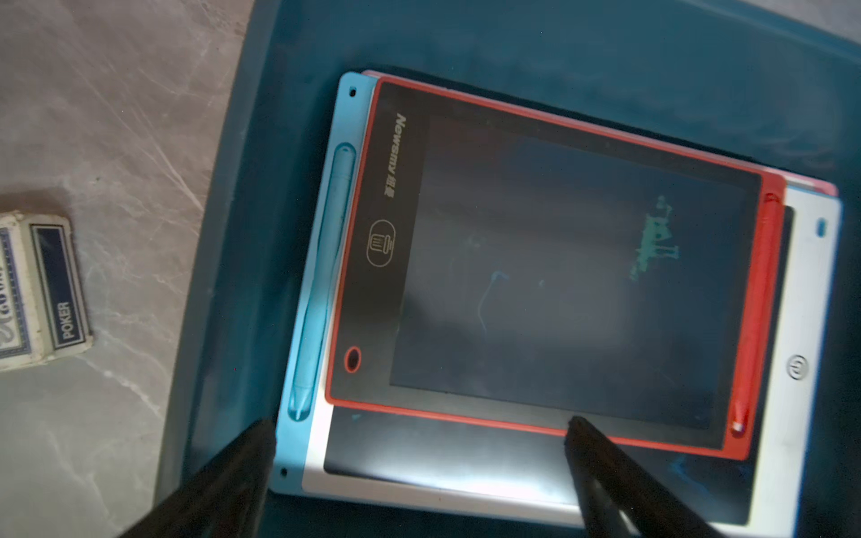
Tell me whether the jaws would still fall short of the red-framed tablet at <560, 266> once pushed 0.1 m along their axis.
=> no
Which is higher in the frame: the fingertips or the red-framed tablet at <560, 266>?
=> the red-framed tablet at <560, 266>
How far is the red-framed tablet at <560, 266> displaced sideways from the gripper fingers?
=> right 0.071 m
